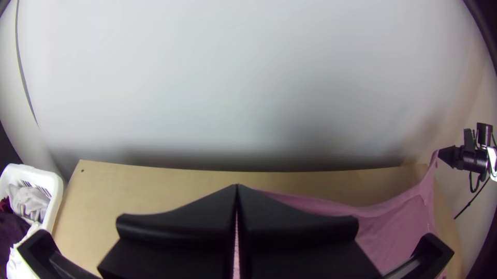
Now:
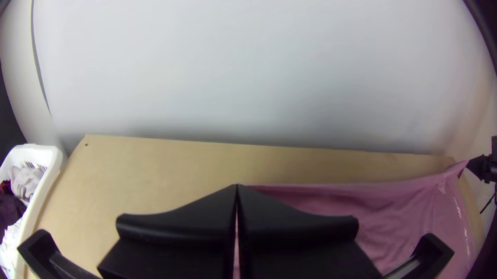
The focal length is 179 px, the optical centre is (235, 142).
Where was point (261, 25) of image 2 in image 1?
[239, 56]
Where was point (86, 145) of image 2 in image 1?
[82, 171]
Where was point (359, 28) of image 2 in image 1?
[338, 55]
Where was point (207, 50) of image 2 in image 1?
[188, 80]
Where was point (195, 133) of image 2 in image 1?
[179, 152]
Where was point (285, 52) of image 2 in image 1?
[261, 82]
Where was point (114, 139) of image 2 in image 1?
[107, 165]
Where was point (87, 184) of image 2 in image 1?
[90, 210]
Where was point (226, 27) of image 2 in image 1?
[206, 59]
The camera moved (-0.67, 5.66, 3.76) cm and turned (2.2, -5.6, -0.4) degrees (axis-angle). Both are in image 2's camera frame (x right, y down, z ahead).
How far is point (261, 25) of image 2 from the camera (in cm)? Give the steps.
In image 1: (239, 56)
Lens distortion: too large to triangulate
Depth by eye ≈ 24.2 cm
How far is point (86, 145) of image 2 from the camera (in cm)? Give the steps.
In image 1: (82, 171)
Lens distortion: too large to triangulate
Depth by eye ≈ 22.8 cm
